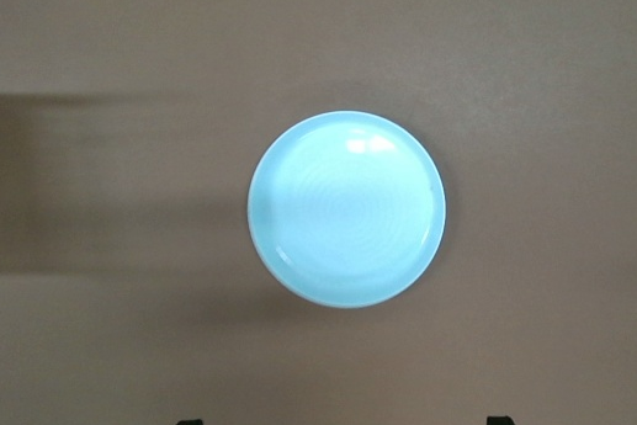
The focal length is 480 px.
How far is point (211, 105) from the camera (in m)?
0.44
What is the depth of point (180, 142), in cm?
44.5
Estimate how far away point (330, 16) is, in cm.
42.1
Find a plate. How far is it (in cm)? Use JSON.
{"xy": [349, 210], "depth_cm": 45.7}
